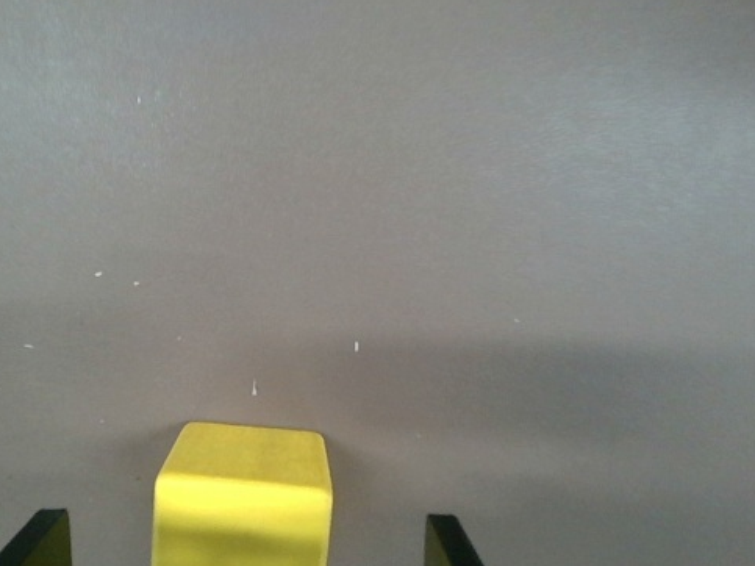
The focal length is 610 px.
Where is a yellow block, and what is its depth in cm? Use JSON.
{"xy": [244, 535], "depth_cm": 16.3}
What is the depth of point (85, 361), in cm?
20.5
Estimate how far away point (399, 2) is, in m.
0.19
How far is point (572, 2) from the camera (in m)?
0.19
